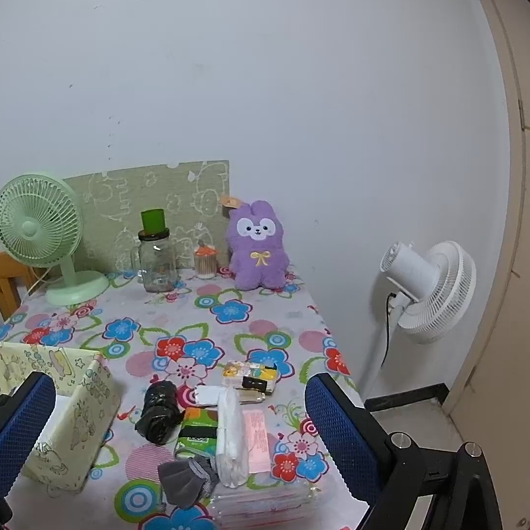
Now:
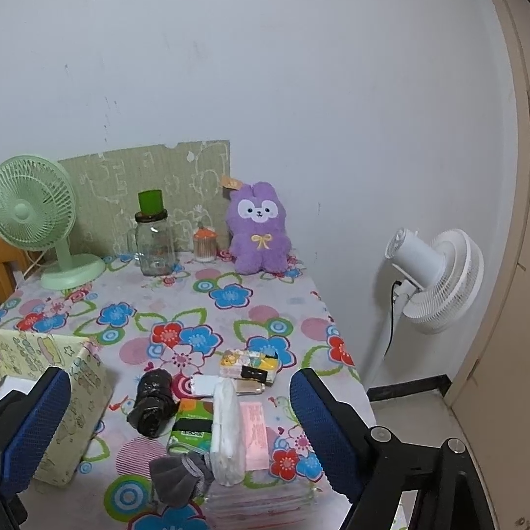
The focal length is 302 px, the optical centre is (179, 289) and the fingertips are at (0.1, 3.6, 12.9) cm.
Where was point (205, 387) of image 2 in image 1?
[208, 397]
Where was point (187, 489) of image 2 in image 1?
[194, 490]
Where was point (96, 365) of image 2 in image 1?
[106, 376]
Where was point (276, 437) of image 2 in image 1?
[277, 442]
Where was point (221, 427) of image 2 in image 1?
[225, 431]
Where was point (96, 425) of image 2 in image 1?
[105, 433]
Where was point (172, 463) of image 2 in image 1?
[179, 467]
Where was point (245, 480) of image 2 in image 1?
[248, 482]
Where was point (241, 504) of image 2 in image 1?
[245, 503]
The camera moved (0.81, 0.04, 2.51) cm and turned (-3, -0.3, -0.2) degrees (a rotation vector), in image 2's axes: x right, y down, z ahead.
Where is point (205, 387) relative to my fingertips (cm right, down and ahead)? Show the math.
Match in image 1: (208, 397)
Lens distortion: small
With the camera's turn undone = (208, 397) rotated by (3, 0.3, 0.2) degrees = (209, 380)
Shift in y = 380 - 387 = -7 px, too small to triangulate
Depth ≈ 36.4 cm
Right of the camera ≈ 3.2 cm
Down from the camera ≈ 12.3 cm
From the fingertips = (right, down, depth) - fingertips = (3.2, 12.3, 36.4) - (0.1, 3.6, 12.9) = (3.1, 8.7, 23.5) cm
Between the fingers? no
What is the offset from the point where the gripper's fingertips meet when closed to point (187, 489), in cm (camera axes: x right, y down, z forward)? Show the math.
Match in image 1: (194, 490)
Lens distortion: too large to triangulate
Depth ≈ 23.4 cm
Right of the camera ≈ 0.7 cm
Down from the camera ≈ 18.5 cm
From the fingertips = (right, down, depth) - fingertips = (0.7, 18.5, 23.4) - (0.1, 3.6, 12.9) = (0.6, 14.9, 10.5) cm
Between the fingers? no
